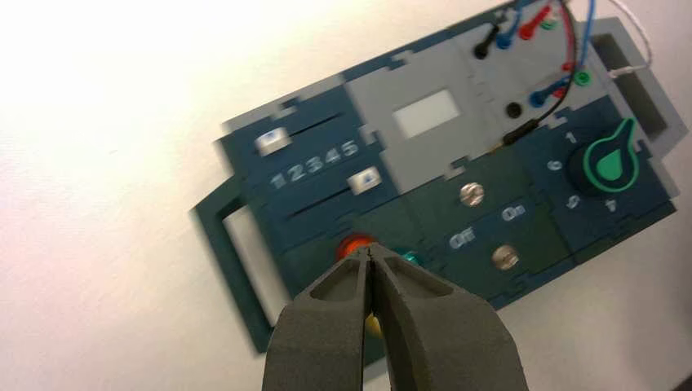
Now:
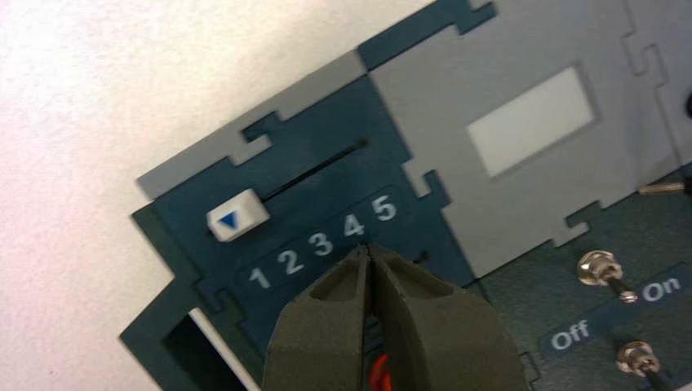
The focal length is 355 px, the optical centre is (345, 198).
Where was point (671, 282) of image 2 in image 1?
[519, 208]
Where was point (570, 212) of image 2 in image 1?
[453, 160]
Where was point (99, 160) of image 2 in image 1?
[181, 149]
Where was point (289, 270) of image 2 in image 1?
[293, 178]
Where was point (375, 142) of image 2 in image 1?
[347, 114]
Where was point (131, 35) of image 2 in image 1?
[218, 83]
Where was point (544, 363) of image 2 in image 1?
[448, 255]
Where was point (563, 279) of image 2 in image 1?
[453, 200]
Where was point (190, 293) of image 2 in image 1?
[239, 186]
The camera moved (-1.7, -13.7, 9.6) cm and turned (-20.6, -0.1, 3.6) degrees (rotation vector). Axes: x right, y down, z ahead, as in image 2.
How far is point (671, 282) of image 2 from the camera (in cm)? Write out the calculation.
Same point in image 1: (519, 208)
Lens distortion: small
With the camera's turn undone = (519, 208) rotated by (20.6, 0.1, -3.6) degrees = (527, 64)
Shift in y = 64 - 282 = -218 px
Pixels from centre = 64 - 198 = -134 px
Depth = (focal length * move down - pixels from centre * move ahead) / shift = (355 * (-13.7) - (-134) * 9.6) / (-218) = (-4863.5 - (-1286.4)) / (-218) = -3577.1 / (-218) = 16.4 cm
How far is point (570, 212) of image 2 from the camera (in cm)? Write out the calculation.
Same point in image 1: (453, 160)
Lens distortion: small
With the camera's turn undone = (453, 160) rotated by (20.6, 0.1, -3.6) degrees = (459, 11)
Shift in y = 11 - 212 = -201 px
Pixels from centre = 11 - 198 = -187 px
Depth = (focal length * move down - pixels from centre * move ahead) / shift = (355 * (-13.7) - (-187) * 9.6) / (-201) = (-4863.5 - (-1795.2)) / (-201) = -3068.3 / (-201) = 15.3 cm
